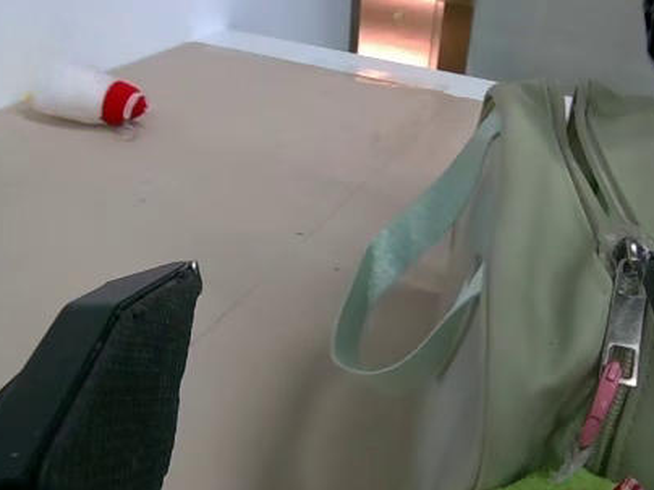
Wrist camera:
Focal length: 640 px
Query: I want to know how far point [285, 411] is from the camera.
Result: Approximately 0.325 m
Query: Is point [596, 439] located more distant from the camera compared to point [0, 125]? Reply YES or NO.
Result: NO
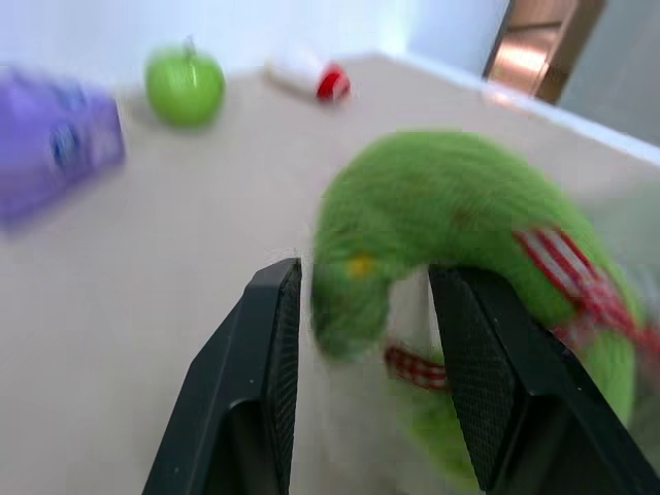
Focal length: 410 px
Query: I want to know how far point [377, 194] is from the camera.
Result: Approximately 0.087 m
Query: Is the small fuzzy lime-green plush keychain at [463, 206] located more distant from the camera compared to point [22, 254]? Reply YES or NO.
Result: NO
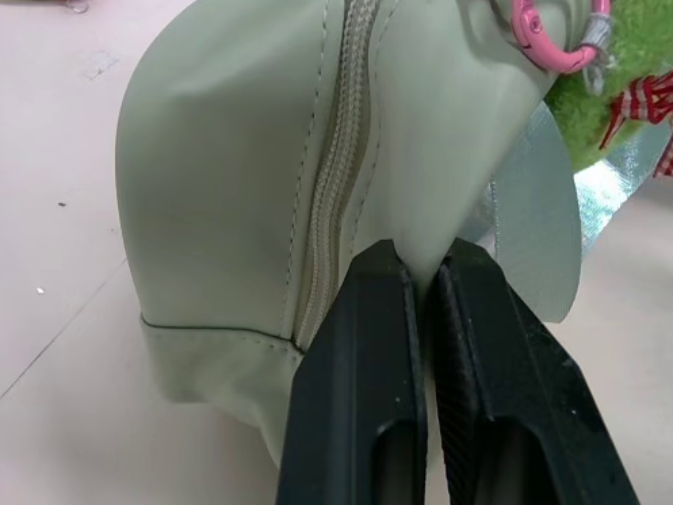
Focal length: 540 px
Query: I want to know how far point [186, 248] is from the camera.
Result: Approximately 0.126 m
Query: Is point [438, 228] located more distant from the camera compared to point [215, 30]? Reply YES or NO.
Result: NO
